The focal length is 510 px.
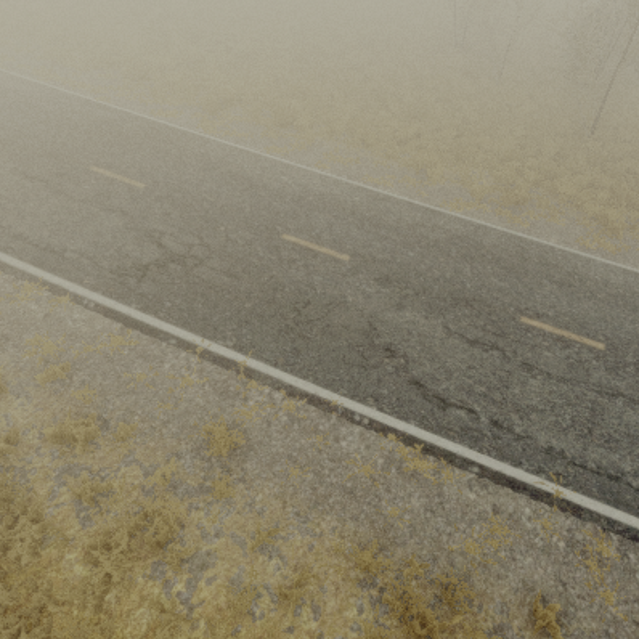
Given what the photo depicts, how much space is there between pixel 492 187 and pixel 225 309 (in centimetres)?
957

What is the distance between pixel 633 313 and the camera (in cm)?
1110

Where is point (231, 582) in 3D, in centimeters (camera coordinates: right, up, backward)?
(-109, -339, -730)

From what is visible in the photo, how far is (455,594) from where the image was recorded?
690cm

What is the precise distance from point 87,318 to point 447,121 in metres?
14.3

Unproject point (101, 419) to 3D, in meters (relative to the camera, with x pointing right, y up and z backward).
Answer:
(-3.46, -1.56, -8.97)

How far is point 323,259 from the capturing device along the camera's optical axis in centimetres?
1186

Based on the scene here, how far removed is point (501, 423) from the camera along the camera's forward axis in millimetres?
8934

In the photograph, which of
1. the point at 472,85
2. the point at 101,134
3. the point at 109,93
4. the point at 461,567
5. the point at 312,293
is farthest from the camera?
the point at 472,85

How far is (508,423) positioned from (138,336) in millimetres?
6982

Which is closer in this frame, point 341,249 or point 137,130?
point 341,249

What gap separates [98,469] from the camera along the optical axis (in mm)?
8362

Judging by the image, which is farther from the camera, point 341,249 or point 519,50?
point 519,50

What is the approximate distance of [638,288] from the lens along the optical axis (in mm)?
11870

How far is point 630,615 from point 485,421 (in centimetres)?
324

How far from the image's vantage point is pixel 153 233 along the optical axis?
12221mm

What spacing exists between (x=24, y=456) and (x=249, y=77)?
53.4ft

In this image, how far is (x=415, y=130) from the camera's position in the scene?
17.4 metres

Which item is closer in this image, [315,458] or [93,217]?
[315,458]

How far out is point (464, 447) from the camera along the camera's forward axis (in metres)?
8.63

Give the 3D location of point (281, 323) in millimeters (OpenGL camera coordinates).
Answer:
(-702, -31, -10404)

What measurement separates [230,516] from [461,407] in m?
4.18

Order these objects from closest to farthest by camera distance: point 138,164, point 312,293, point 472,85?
point 312,293 < point 138,164 < point 472,85
